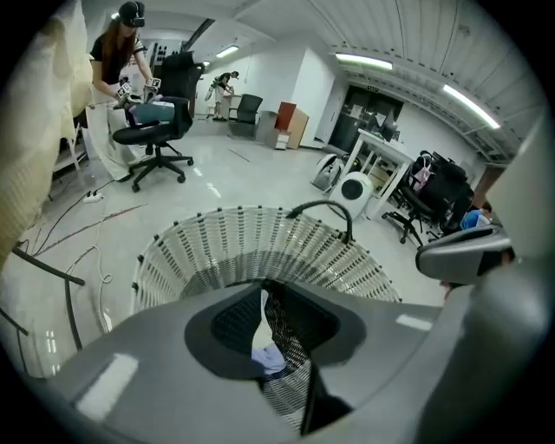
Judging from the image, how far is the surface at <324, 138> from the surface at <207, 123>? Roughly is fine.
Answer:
3.79 m
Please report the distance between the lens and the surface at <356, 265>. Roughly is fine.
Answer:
0.26 m
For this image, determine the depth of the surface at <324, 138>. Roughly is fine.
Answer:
4.06 m
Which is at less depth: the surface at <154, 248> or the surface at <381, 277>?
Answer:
the surface at <154, 248>
